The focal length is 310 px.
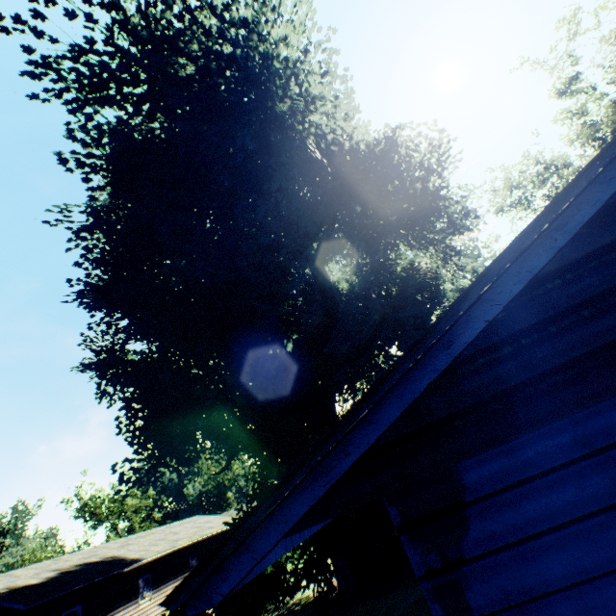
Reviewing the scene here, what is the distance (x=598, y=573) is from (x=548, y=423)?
746 millimetres

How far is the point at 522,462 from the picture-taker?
1.92 metres

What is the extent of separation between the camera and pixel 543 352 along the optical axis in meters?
2.11

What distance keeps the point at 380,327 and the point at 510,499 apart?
1668 cm

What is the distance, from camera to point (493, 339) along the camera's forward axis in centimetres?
225

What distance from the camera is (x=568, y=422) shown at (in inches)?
75.7

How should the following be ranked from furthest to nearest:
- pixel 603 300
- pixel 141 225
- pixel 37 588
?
pixel 37 588
pixel 141 225
pixel 603 300

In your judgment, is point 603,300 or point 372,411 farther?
point 603,300

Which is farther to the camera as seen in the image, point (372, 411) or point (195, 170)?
point (195, 170)

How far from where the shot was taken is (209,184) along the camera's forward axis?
39.9ft

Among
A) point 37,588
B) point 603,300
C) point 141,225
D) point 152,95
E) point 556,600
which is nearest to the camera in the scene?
point 556,600

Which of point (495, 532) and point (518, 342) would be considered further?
point (518, 342)

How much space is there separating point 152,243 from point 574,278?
17702 millimetres

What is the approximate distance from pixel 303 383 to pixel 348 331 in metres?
8.48

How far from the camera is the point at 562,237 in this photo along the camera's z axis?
1.86m

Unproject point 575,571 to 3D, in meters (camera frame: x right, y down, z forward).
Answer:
(1.45, 1.43, 1.67)

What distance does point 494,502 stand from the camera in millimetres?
1896

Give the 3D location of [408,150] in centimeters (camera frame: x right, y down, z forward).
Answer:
(538, -842, 1648)

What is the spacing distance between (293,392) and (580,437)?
519 inches

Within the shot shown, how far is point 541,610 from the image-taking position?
5.44 ft

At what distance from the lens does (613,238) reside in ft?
7.30

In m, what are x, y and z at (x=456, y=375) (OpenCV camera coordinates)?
(1.08, 0.49, 2.24)

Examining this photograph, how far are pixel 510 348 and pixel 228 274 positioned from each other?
43.9ft
